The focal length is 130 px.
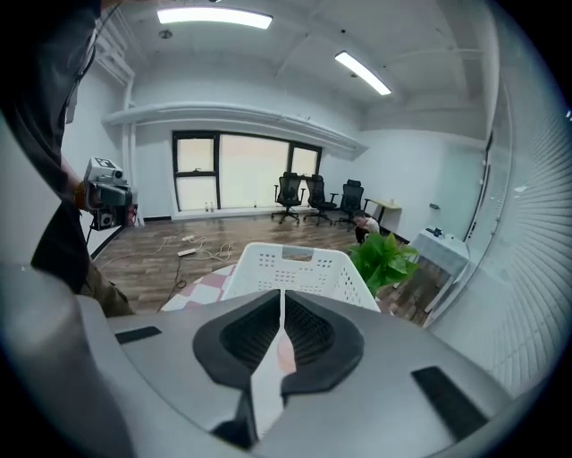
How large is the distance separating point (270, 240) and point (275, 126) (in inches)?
89.29

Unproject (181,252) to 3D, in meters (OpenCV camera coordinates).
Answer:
(-1.369, 0.369, 1.546)

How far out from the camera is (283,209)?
11.001 feet

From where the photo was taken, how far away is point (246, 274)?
297mm

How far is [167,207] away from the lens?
7.554ft

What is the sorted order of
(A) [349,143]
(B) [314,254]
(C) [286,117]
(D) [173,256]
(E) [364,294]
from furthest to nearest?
(A) [349,143] → (C) [286,117] → (D) [173,256] → (B) [314,254] → (E) [364,294]

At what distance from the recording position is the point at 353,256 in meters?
0.34

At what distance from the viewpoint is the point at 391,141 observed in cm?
236.9

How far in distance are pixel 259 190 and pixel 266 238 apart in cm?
148.2

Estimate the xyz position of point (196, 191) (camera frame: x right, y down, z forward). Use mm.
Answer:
(-1929, -735, 2629)

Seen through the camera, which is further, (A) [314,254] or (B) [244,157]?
(B) [244,157]

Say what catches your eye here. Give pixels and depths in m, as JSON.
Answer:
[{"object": "basket", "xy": [295, 264], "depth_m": 0.346}]

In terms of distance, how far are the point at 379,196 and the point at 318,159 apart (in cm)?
186.0

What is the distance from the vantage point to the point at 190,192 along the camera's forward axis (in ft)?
8.48

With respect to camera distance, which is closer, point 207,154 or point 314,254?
point 314,254

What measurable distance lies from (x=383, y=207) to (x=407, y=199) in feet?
1.82

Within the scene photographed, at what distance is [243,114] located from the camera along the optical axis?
190.0 centimetres

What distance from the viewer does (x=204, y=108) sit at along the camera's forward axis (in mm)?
1516
